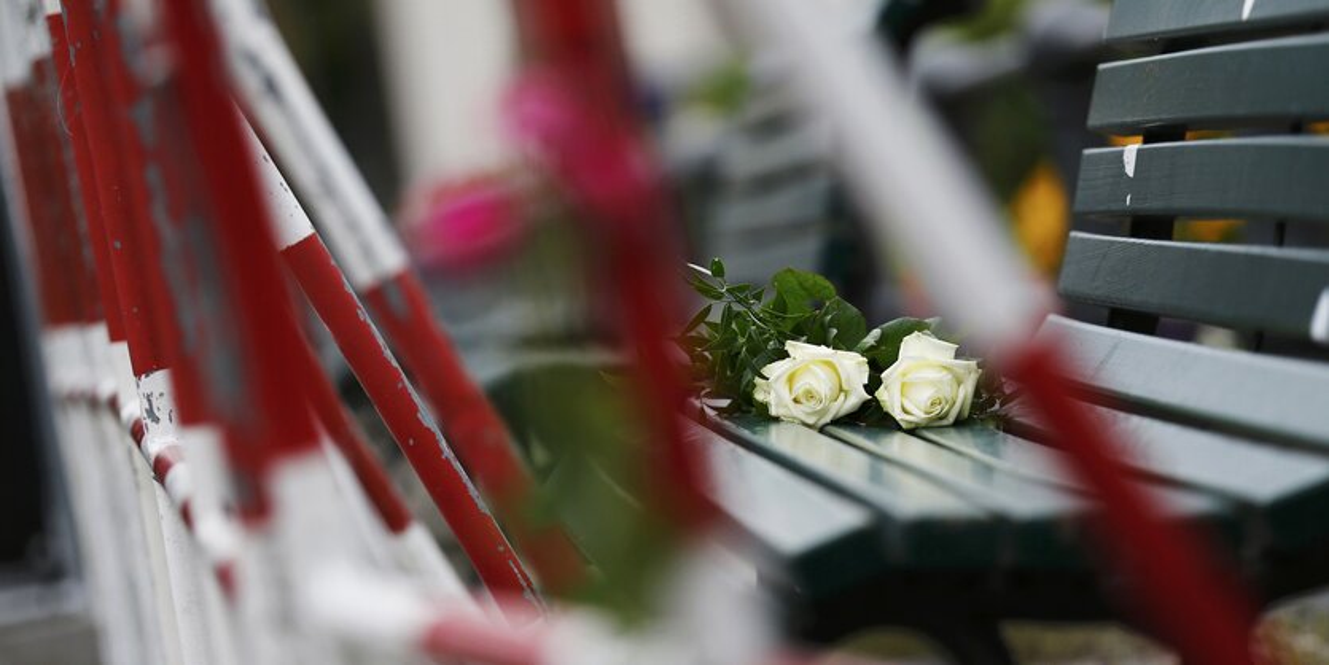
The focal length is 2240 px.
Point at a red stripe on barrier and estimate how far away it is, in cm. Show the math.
Pixel: (406, 420)
Endpoints: (298, 242), (537, 605)
Apparent span = sqrt((537 - 298)**2 + (605 - 242)**2) = 435 px
Real span ~ 23.5 cm
Depth = focal length * real span / apparent span = 2240 * 23.5 / 435 = 121.0 cm
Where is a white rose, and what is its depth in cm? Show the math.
Pixel: (814, 384)
Endpoints: (753, 392), (866, 379)
Apparent span = sqrt((866 - 753)**2 + (392 - 379)**2) = 114 px
Real span ~ 6.7 cm
Depth = focal length * real span / apparent span = 2240 * 6.7 / 114 = 131.6 cm
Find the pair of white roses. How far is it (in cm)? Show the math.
Pixel: (847, 379)
Endpoints: (753, 388), (978, 382)
Apparent span = sqrt((978 - 753)**2 + (388 - 382)**2) = 225 px
Real span ~ 13.1 cm
Depth = focal length * real span / apparent span = 2240 * 13.1 / 225 = 130.4 cm
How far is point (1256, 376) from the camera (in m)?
1.194
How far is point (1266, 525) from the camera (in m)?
1.053
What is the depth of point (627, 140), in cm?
74.9
